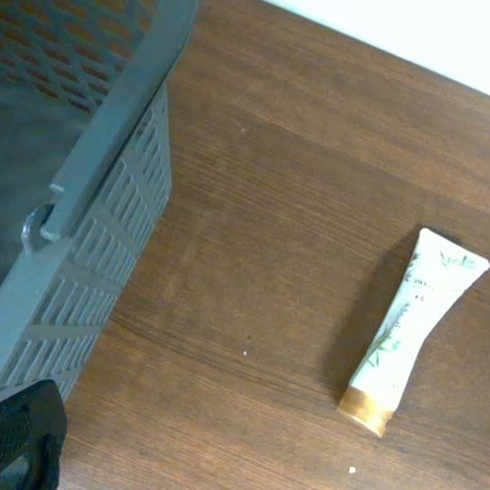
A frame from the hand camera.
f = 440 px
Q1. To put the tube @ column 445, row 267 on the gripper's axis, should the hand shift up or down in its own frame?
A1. Down

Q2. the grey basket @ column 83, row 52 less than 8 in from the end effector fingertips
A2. Nope

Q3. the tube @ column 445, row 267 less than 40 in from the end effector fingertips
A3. Yep

